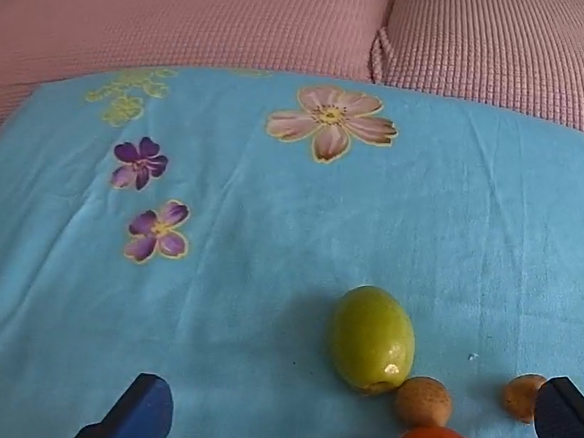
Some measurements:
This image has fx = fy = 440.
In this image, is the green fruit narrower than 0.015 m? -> Nope.
